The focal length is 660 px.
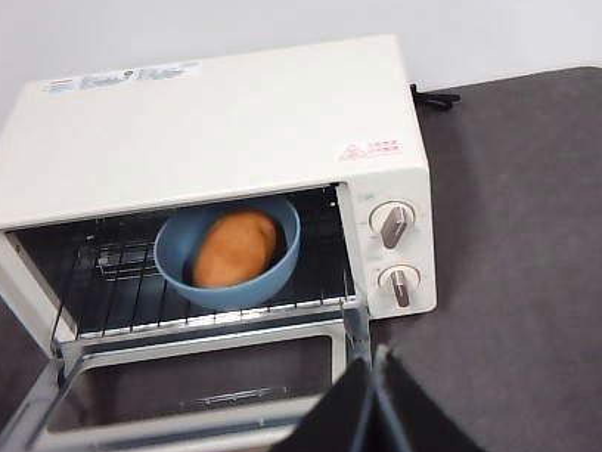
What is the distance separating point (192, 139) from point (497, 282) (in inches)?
12.98

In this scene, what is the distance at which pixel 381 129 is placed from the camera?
1.765ft

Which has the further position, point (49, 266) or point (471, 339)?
point (471, 339)

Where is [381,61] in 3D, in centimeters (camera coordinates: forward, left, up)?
(61.6, -7.4, 15.3)

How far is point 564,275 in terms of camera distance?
2.143ft

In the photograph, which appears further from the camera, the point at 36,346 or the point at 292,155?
the point at 36,346

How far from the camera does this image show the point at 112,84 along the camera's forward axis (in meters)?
0.65

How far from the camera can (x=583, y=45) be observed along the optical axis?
2.920 ft

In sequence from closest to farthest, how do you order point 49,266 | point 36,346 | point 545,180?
point 49,266 → point 36,346 → point 545,180

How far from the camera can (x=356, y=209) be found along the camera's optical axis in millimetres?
525

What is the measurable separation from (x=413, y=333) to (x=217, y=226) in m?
0.21

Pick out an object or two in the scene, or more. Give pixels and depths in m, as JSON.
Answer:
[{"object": "potato", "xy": [235, 247], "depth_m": 0.572}]

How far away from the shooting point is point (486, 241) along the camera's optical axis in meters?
0.70

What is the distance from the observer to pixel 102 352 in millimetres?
639

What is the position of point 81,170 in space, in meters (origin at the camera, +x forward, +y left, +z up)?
(0.556, 0.172, 0.044)

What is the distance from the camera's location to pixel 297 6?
83.7cm

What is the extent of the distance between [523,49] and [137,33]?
0.50 metres

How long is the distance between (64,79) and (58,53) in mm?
231
